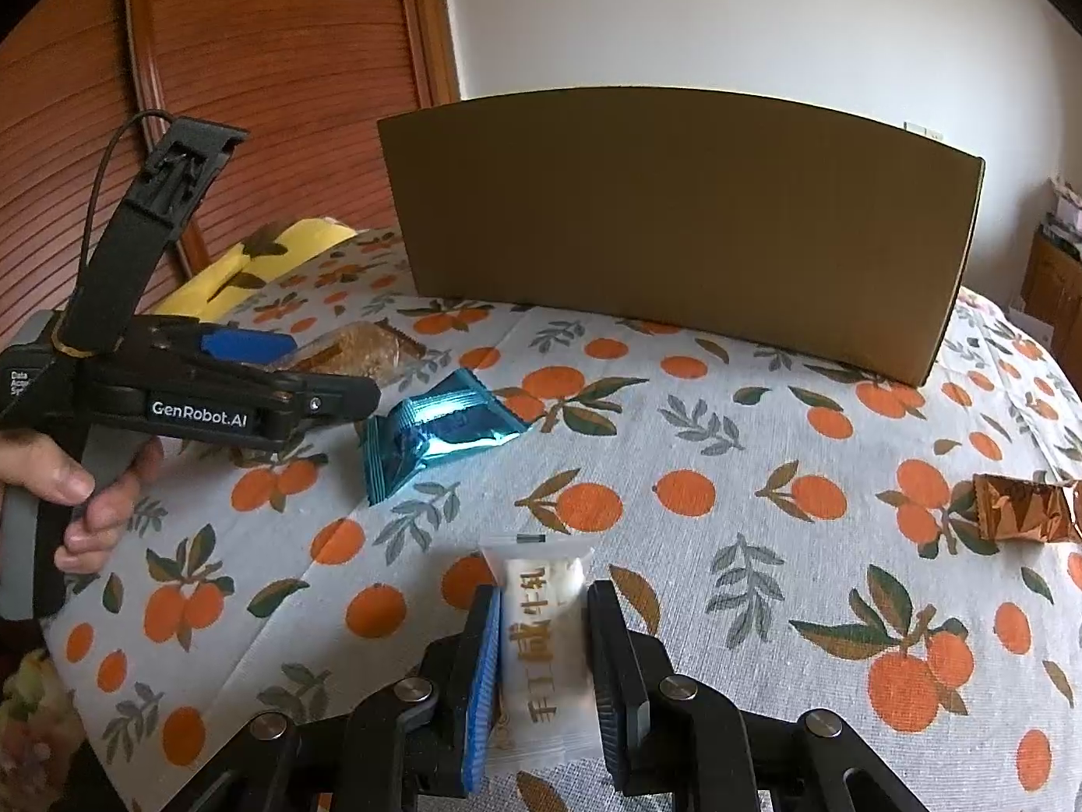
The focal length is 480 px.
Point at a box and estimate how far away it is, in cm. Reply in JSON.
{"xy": [790, 224], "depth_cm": 16.5}
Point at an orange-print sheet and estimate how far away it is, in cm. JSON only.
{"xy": [777, 510], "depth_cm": 14.5}
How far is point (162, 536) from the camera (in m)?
0.161
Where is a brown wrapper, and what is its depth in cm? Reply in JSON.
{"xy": [375, 351], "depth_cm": 20.5}
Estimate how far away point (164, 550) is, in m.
0.156
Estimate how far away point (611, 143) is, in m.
0.172
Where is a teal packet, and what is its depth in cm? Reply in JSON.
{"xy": [457, 418], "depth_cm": 17.0}
